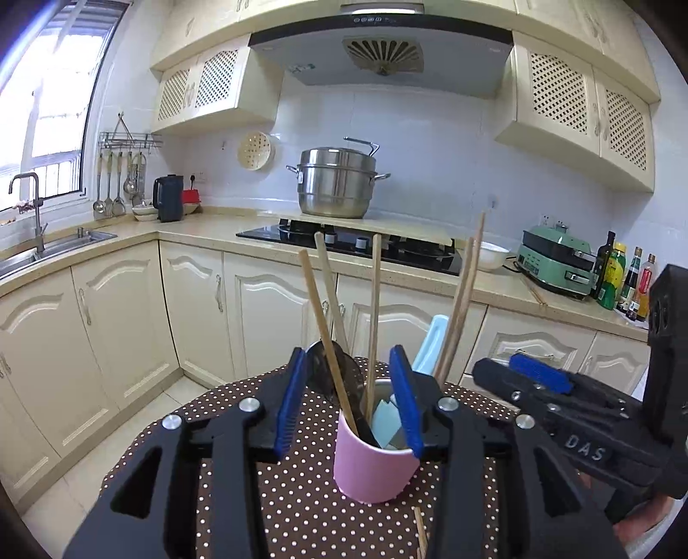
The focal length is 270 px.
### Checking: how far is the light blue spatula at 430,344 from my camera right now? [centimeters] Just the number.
21.7

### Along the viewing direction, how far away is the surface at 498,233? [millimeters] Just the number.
1042

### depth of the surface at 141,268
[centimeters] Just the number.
84.0

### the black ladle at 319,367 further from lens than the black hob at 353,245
no

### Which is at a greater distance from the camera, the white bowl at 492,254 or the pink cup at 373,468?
white bowl

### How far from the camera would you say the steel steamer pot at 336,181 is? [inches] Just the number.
33.3

